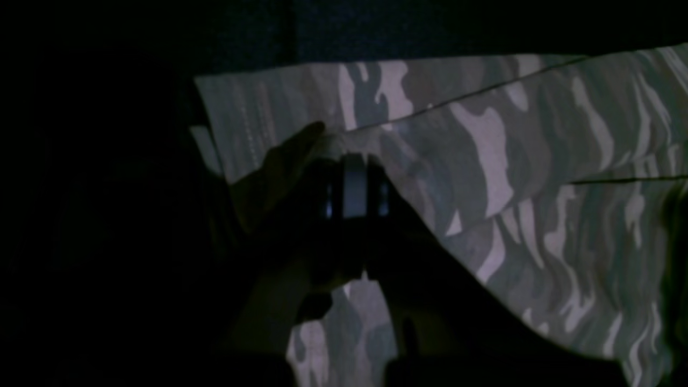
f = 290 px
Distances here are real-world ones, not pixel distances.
Operator: For the log: distance between point column 662, row 287 and point column 414, row 81? Round it.
Robot: 9 in
Operator: For the log: distance between point column 385, row 54 and point column 635, row 75? Round it.
Robot: 6 in
Operator: For the log: distance between point column 515, row 108 and point column 620, row 84? Round it.
Robot: 3 in
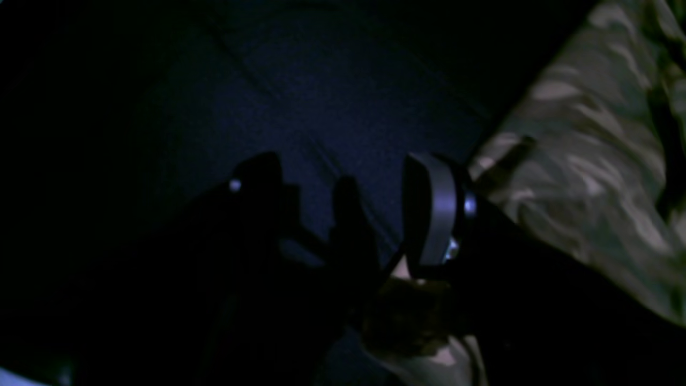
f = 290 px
Operator: For the log: distance between point column 278, row 127 and point column 199, row 27? Round it.
Robot: 5 in
Operator: For the log: distance between point column 610, row 106 and point column 531, row 118? Round it.
Robot: 2 in
Operator: For the log: distance between point column 640, row 253 and point column 652, row 120? Round it.
Robot: 4 in
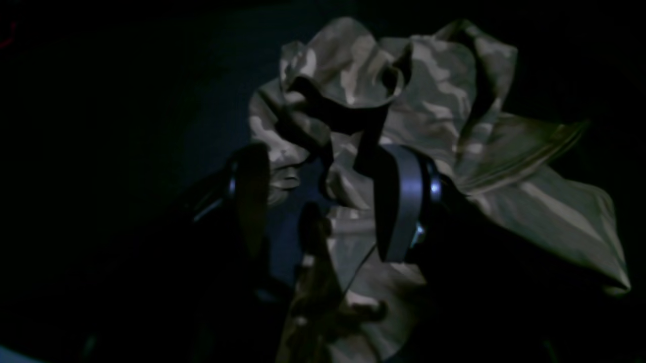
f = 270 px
Operator: For the log: distance between point column 437, row 124 and point column 163, row 119? Round it.
Robot: 12 in
Operator: For the log: distance between point column 226, row 18 and point column 195, row 96? Round it.
Robot: 5 in
Operator: For the log: distance between point column 162, row 129 and point column 297, row 18? Round it.
Robot: 8 in
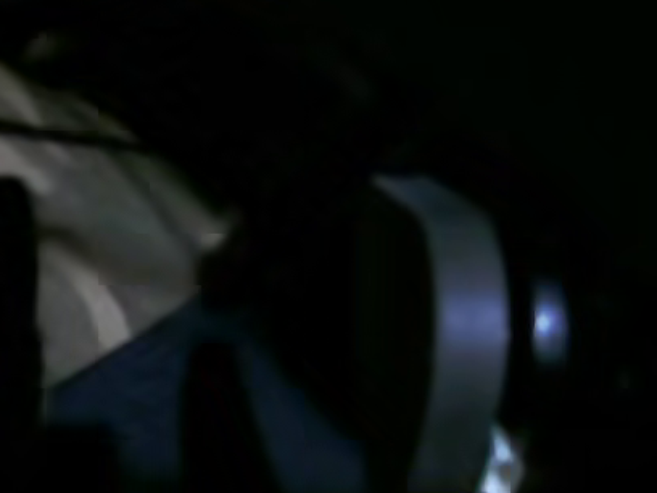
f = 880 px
Operator: For the log: distance between point column 99, row 144 and point column 140, row 472? Round it.
Robot: 4 in
Operator: For the log: distance between point column 82, row 277 and point column 181, row 443? Round it.
Robot: 2 in
Operator: For the log: distance between point column 150, row 390 and point column 136, row 174? Round it.
Robot: 2 in
